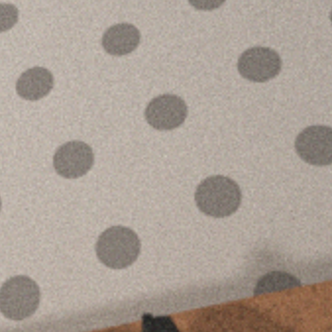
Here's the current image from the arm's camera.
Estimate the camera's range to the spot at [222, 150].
214 millimeters.
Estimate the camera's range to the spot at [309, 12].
232 millimeters.
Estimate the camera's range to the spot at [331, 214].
202 millimeters.
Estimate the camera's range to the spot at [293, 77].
223 millimeters.
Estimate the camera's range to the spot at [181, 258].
201 millimeters.
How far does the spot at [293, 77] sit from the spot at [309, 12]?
26 millimeters.
